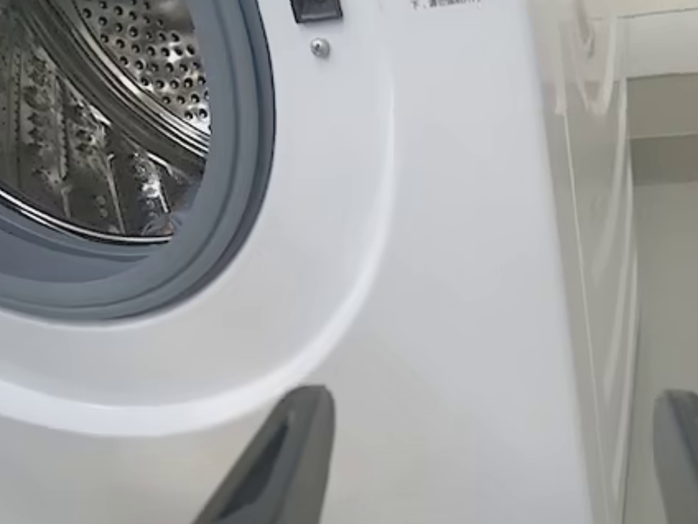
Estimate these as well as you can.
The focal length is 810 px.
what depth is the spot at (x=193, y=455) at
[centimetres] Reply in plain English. Seen from the camera, the spot at (x=193, y=455) lies at a depth of 51.8 cm.
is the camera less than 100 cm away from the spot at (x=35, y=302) yes
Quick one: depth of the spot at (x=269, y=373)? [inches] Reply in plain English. The depth of the spot at (x=269, y=373) is 18.9 in.
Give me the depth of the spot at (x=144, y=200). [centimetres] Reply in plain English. From the lens, the spot at (x=144, y=200) is about 66.4 cm away.
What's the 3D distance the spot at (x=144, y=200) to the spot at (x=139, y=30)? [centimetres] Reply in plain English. The vector from the spot at (x=144, y=200) to the spot at (x=139, y=30) has a length of 15.8 cm.
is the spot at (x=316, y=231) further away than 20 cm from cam yes
